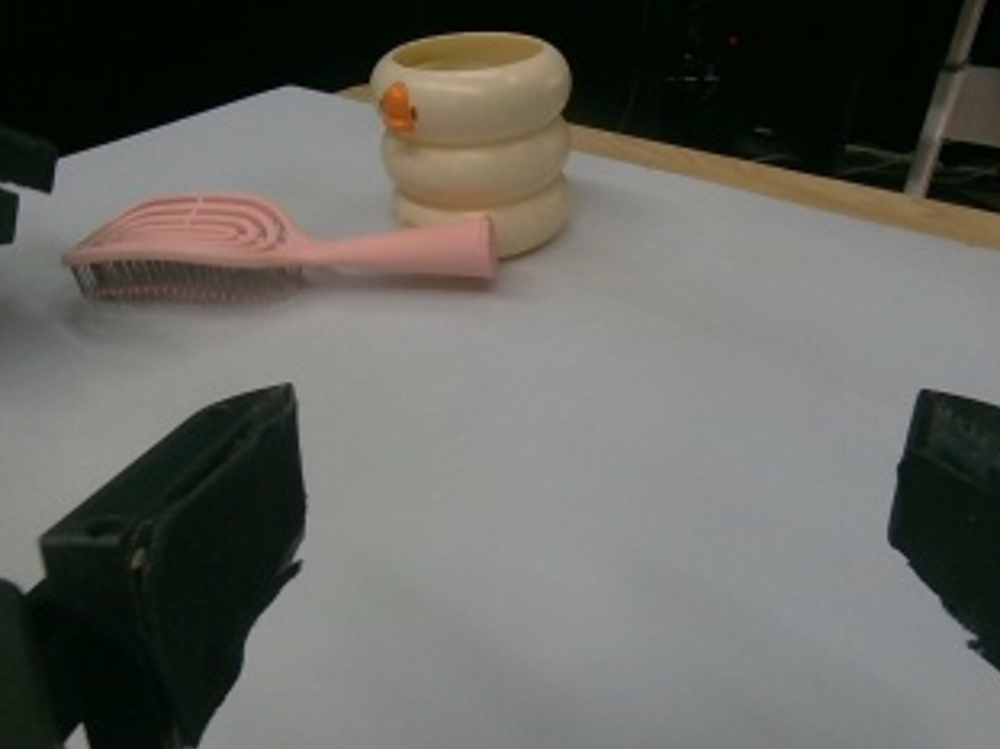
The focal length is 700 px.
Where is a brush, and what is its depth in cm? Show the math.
Pixel: (217, 242)
Edge pixels: (78, 247), (493, 247)
Size in pixels = 493 − 78 = 415 px
True size ≈ 20.7 cm
Distance = focal length × true size / size in pixels = 700 × 20.7 / 415 = 34.9 cm
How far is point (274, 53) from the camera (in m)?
1.32
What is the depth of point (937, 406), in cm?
8.1
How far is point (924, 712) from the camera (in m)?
0.18
